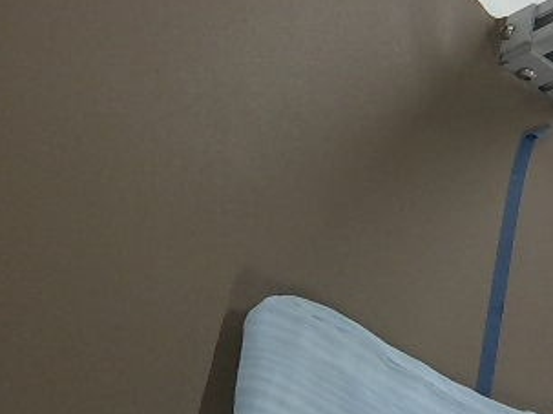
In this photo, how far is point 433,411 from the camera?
0.401 meters

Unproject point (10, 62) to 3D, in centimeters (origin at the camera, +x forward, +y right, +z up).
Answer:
(32.8, -10.4, 5.7)

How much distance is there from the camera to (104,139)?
343mm

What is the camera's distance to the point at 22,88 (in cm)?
32.8

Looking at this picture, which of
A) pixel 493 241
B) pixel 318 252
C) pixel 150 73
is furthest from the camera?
pixel 493 241

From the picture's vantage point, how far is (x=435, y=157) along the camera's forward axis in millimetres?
438

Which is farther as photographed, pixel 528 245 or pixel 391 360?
pixel 528 245

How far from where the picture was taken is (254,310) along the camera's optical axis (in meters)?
0.357

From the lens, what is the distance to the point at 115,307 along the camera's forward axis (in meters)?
0.330

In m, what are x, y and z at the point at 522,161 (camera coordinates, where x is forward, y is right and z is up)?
(0.473, 0.136, 0.025)

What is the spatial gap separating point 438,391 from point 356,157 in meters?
0.116

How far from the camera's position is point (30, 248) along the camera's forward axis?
0.317 meters

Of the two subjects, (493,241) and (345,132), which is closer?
(345,132)

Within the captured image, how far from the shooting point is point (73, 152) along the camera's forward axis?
33.4 cm

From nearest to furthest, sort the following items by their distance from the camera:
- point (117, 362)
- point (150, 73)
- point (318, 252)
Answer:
1. point (117, 362)
2. point (150, 73)
3. point (318, 252)

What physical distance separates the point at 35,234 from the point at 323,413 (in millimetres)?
145

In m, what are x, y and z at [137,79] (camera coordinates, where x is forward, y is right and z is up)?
(0.356, -0.059, 0.054)

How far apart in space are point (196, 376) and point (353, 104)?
0.156m

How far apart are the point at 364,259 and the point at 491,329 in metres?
0.083

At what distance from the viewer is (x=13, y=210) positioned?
1.038 ft

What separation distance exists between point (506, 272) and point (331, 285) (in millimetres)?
112

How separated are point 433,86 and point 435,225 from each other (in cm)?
7.5

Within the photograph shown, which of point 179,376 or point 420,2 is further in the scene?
point 420,2
